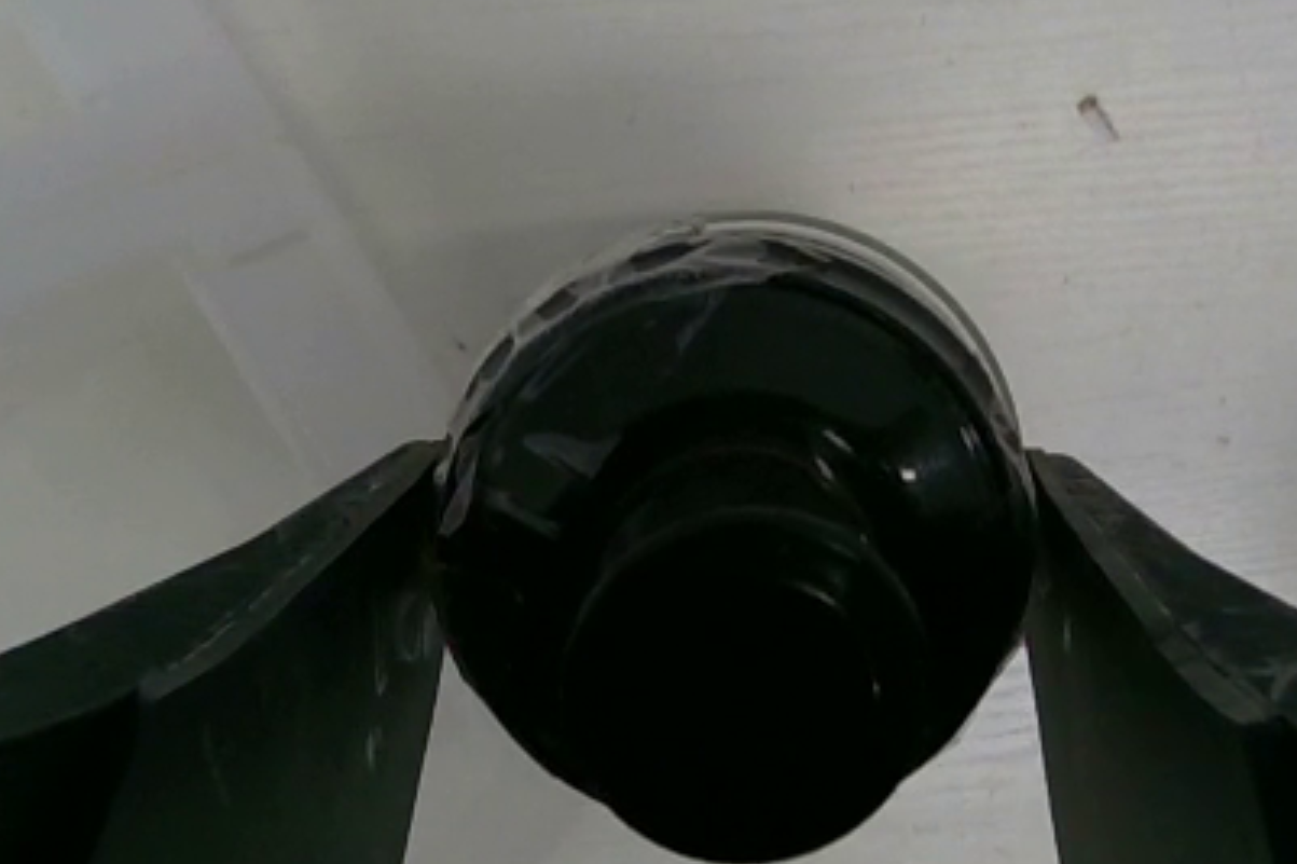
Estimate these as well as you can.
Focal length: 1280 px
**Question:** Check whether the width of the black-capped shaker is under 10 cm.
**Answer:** yes

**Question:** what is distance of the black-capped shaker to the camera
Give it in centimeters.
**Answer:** I'd estimate 10.4 cm.

